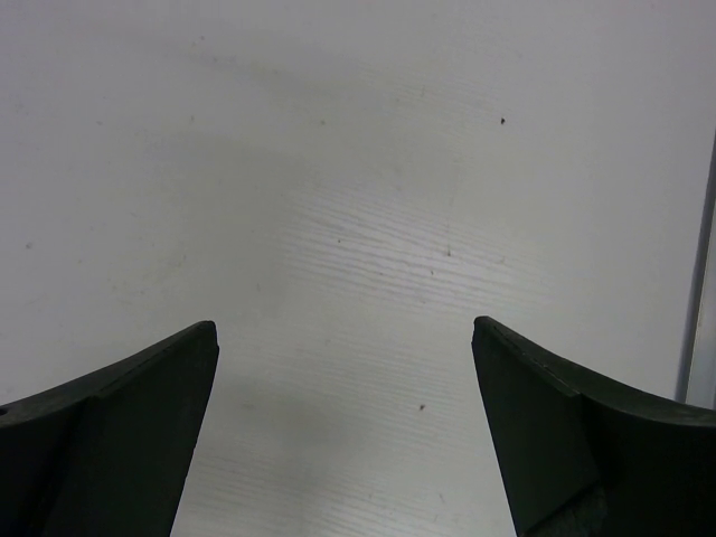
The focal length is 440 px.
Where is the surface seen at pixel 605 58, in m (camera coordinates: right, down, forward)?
(0.185, -0.161, 0.329)

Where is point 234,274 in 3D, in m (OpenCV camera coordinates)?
(-0.081, 0.002, 0.286)

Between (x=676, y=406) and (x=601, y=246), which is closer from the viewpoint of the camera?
(x=676, y=406)

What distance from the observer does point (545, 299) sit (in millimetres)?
303

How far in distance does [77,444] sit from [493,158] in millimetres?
297

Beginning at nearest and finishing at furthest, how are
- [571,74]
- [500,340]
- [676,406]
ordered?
[676,406] < [500,340] < [571,74]

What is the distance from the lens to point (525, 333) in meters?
0.299

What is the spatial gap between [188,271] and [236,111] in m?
0.113

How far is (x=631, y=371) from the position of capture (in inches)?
11.92

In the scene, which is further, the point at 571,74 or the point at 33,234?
the point at 571,74

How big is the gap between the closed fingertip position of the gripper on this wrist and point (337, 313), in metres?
0.140

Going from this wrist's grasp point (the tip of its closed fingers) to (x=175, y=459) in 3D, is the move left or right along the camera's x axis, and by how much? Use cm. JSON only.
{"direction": "left", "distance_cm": 4.3}

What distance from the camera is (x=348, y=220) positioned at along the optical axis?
11.66 inches

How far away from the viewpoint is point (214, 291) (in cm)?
28.3

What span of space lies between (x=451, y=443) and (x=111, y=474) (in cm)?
23.9

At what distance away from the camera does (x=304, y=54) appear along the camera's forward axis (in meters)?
0.307

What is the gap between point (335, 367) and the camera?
284 mm

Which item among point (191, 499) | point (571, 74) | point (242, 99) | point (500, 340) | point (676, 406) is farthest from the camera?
point (571, 74)

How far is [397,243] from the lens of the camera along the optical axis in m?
0.298

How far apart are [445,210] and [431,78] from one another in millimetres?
97

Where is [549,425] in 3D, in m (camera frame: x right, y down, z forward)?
(0.038, 0.031, 0.089)

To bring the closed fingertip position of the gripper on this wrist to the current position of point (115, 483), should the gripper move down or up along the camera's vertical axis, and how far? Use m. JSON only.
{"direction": "down", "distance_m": 0.023}

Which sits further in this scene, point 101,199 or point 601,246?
point 601,246

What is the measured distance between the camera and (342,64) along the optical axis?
1.014ft

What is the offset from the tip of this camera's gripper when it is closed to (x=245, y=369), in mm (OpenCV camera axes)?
(-67, 43, 130)

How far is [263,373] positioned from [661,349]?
0.274 metres

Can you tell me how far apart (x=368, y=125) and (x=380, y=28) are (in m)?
0.075
